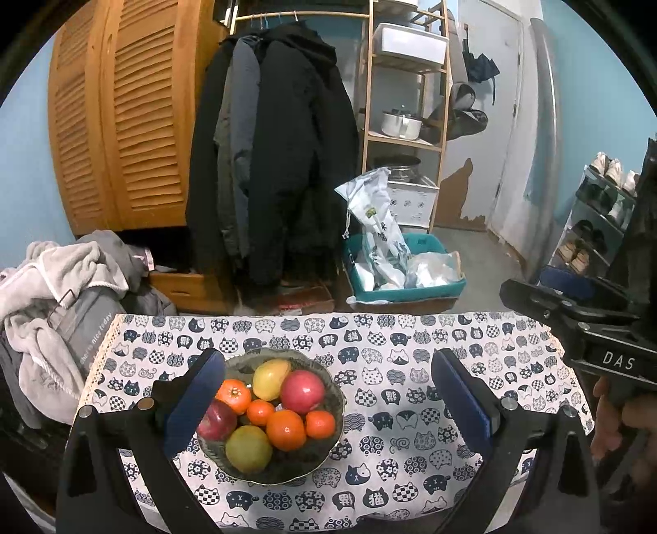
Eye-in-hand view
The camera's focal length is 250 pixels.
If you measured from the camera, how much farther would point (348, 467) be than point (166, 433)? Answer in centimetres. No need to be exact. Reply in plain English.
23 centimeters behind.

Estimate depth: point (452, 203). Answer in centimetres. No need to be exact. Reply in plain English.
I'd estimate 169 centimeters.

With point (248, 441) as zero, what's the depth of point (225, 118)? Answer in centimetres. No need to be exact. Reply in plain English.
by 21 centimeters

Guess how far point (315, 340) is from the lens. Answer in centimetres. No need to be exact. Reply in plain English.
Approximately 50 centimeters.

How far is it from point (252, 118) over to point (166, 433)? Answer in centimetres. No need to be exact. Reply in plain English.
Estimated: 63 centimeters.

